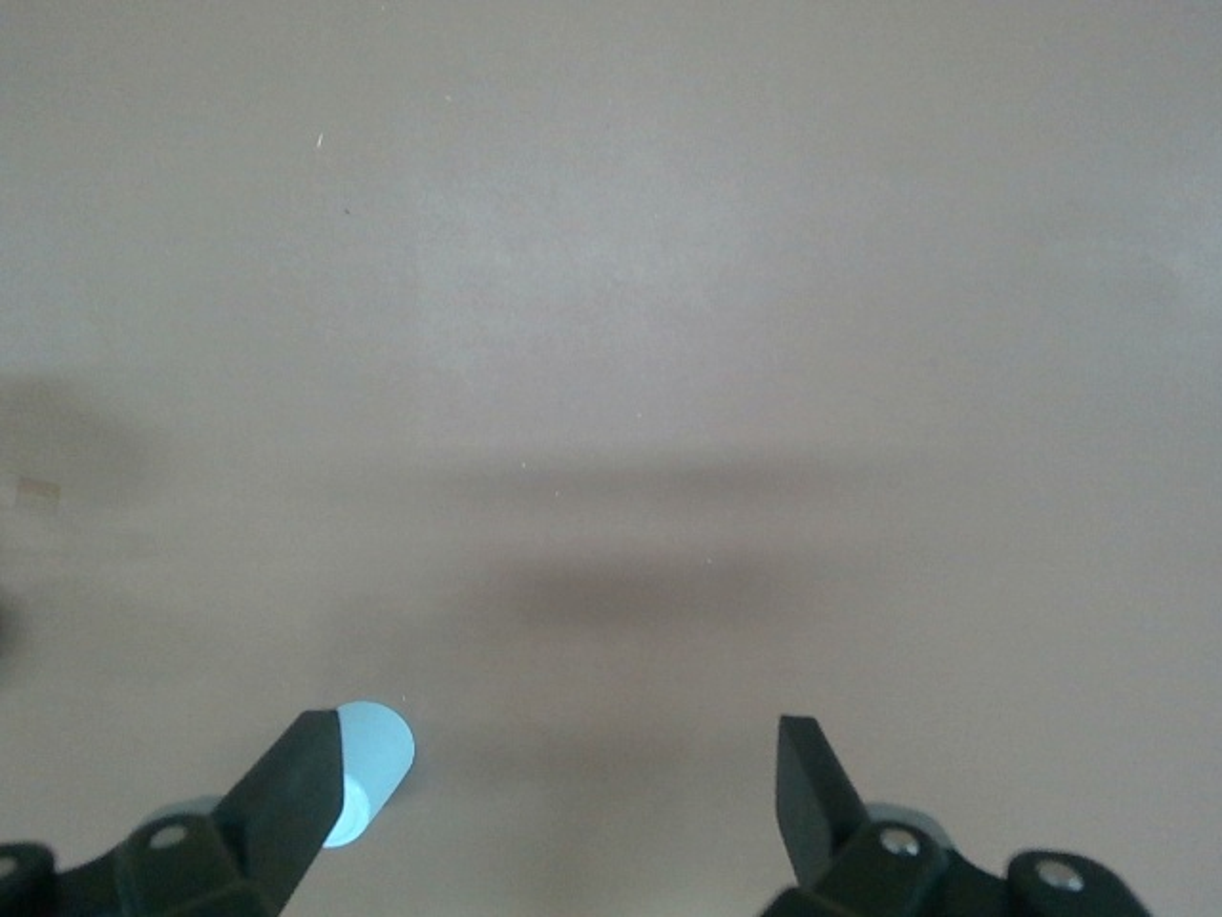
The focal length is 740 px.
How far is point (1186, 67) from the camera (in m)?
0.51
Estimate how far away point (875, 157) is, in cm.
51.2
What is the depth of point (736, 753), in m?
0.58
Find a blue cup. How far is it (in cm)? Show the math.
Pixel: (380, 765)
Endpoints: (366, 826), (378, 704)
Size in pixels = sqrt((378 - 366)^2 + (826 - 704)^2) = 123 px
Real size ≈ 9.0 cm
Depth = focal length * real size / size in pixels = 740 * 9.0 / 123 = 54.1 cm
